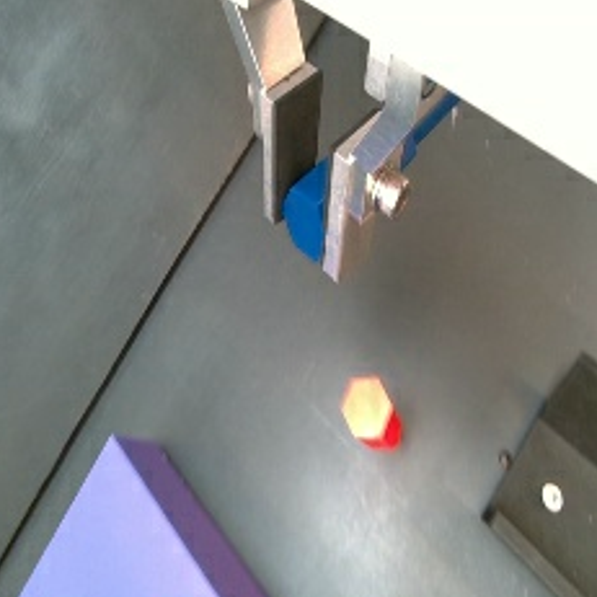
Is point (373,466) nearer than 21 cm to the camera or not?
nope

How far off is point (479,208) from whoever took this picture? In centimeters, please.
29.0 cm

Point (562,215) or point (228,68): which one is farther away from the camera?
point (228,68)

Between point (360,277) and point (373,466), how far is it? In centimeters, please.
10.2 cm

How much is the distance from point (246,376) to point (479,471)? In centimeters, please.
16.9 cm

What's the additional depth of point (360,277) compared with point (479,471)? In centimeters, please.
5.4 cm

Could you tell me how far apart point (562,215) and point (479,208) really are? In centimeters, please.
5.1 cm

